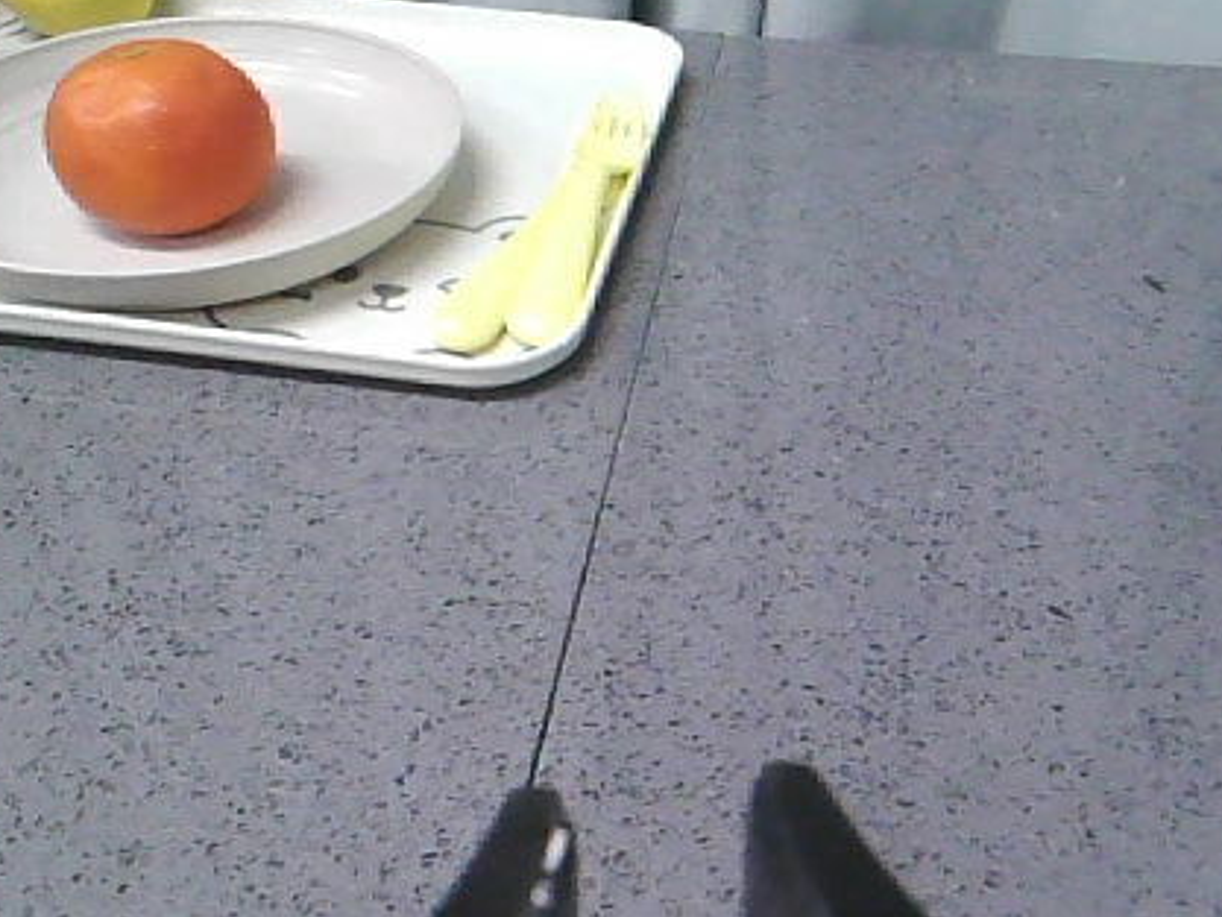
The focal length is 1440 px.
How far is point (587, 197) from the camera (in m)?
0.510
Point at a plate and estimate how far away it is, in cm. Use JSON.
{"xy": [370, 115], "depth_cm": 57.7}
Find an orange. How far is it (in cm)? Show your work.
Location: (162, 130)
Edges: (159, 39), (159, 232)
Span in pixels = 232 - 39 = 193 px
Actual span ≈ 6.3 cm
Distance = focal length * actual span / span in pixels = 1440 * 6.3 / 193 = 47.0 cm
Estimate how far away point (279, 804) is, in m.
0.320
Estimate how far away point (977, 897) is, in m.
0.305
